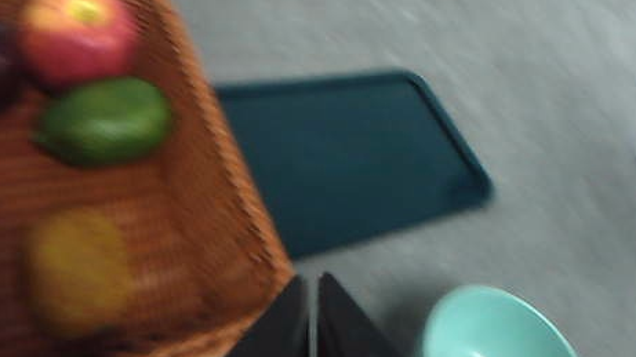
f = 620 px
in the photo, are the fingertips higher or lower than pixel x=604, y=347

In the photo, the fingertips appear higher than pixel x=604, y=347.

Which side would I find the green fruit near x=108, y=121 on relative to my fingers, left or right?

Pretty sure it's left.

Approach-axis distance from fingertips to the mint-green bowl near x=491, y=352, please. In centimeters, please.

It's 25.8 centimeters.

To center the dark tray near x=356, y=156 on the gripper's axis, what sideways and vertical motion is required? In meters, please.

The alignment correction needed for the dark tray near x=356, y=156 in the gripper's own frame is 0.035 meters to the right and 0.125 meters down.

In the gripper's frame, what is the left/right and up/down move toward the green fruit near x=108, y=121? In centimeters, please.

To center the green fruit near x=108, y=121 on the tool axis, the gripper moves 12.8 centimeters to the left and 5.2 centimeters down.

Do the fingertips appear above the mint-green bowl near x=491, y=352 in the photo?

Yes.

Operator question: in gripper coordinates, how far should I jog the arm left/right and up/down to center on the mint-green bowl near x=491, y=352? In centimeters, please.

Move the gripper 12.4 centimeters to the right and 22.2 centimeters down.

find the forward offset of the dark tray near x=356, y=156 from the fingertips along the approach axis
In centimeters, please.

That'd be 38.7 centimeters.

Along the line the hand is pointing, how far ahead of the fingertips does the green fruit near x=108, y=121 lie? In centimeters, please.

Roughly 26.1 centimeters ahead of the tips.

